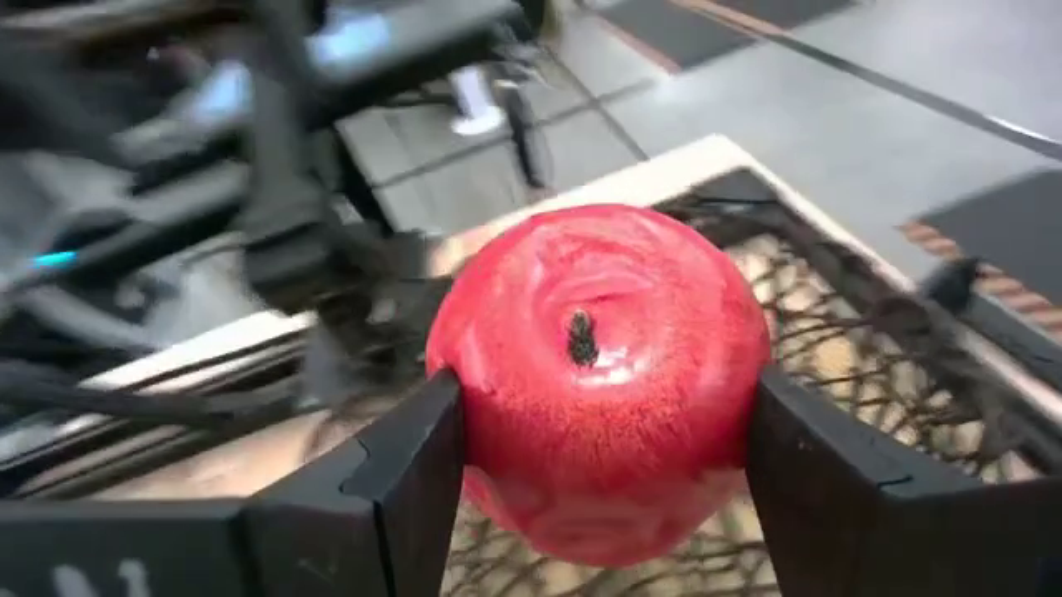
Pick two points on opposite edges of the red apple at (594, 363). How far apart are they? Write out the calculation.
Physical size ≈ 6.8 cm
Opposite edges: (554, 556), (628, 205)
Apparent size = √((628 - 554)² + (556 - 205)²) = 359 px
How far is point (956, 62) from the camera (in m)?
2.136
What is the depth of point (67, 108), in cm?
18.2
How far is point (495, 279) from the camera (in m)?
0.099
